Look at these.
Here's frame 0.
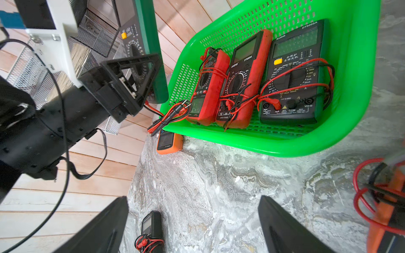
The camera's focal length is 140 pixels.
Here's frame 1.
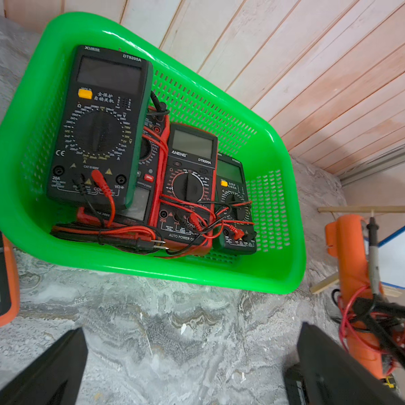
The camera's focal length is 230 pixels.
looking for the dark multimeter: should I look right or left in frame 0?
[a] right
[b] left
[a]

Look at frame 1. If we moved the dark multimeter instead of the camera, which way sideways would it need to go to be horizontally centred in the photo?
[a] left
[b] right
[b]

